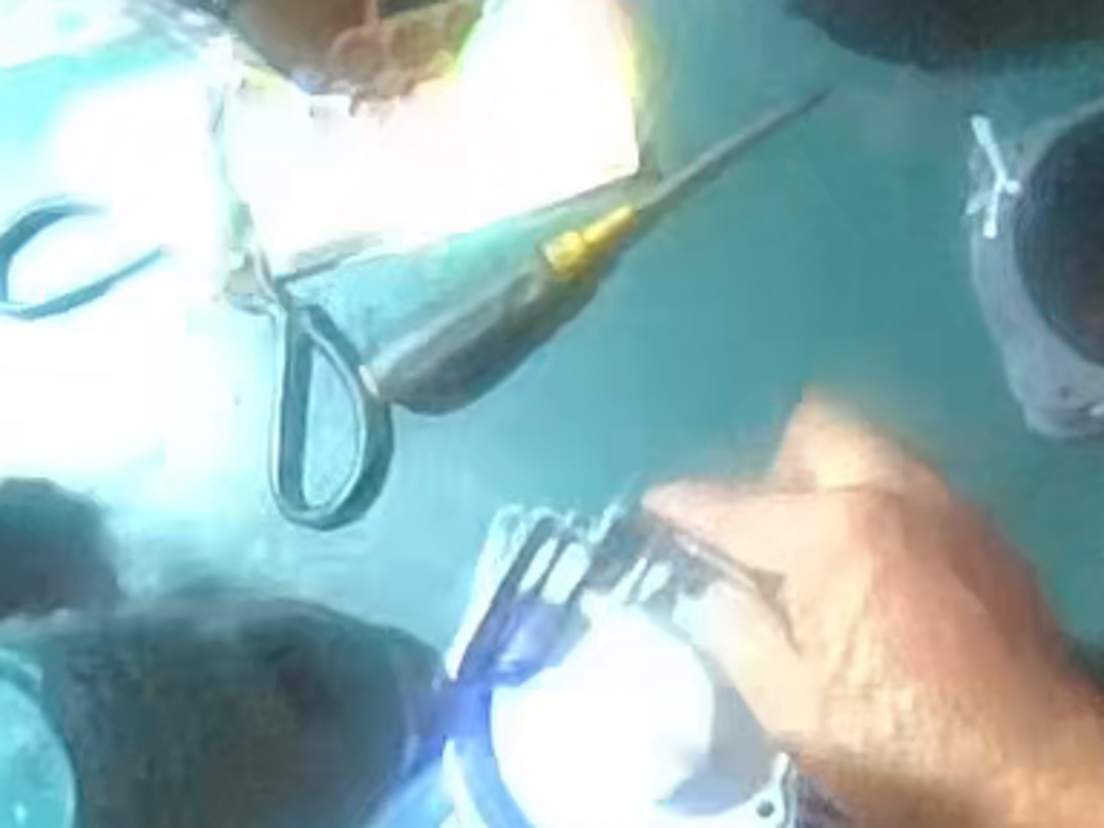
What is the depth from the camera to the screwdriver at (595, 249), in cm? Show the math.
Edges: (379, 399), (828, 91)
True size across the line of sight ≈ 23.2 cm
Size in the image = √((828 − 379)² + (399 − 91)²) = 544 px
Focal length ≈ 1650 px
Distance from the camera = focal length × true size ÷ size in the image = 1650 × 23.2 ÷ 544 = 70.4 cm
